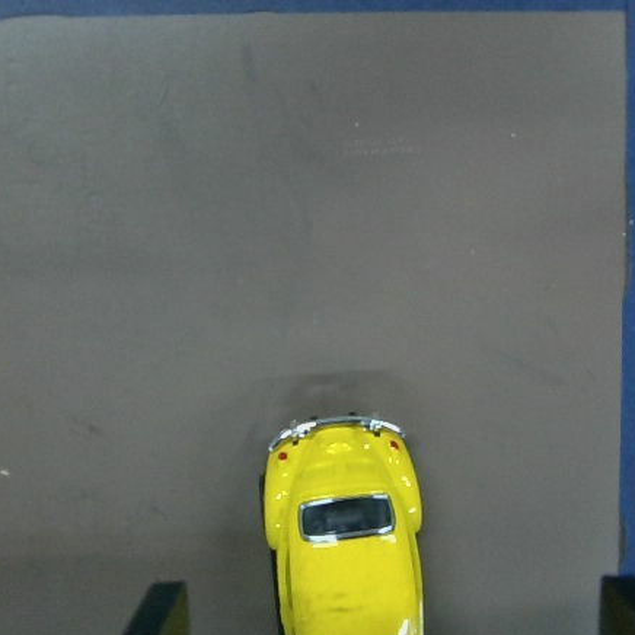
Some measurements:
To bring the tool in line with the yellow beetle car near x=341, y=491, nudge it left.
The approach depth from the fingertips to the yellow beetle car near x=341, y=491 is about 25 mm.
